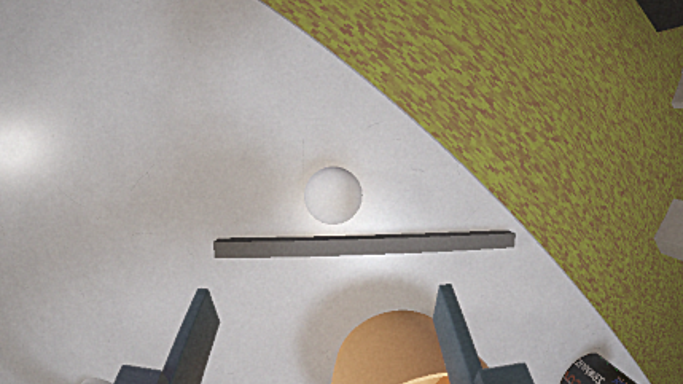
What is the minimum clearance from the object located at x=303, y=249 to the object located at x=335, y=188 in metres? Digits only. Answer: 0.014
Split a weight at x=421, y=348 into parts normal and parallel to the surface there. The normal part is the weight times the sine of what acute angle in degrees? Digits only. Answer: 3
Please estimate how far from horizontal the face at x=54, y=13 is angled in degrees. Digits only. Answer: 0
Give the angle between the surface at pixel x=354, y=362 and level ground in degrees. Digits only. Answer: 85
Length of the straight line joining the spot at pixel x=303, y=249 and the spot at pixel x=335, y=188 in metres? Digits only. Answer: 0.058
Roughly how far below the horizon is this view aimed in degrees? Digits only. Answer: 83
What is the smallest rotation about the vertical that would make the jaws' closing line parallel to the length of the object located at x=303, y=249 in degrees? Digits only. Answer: 1
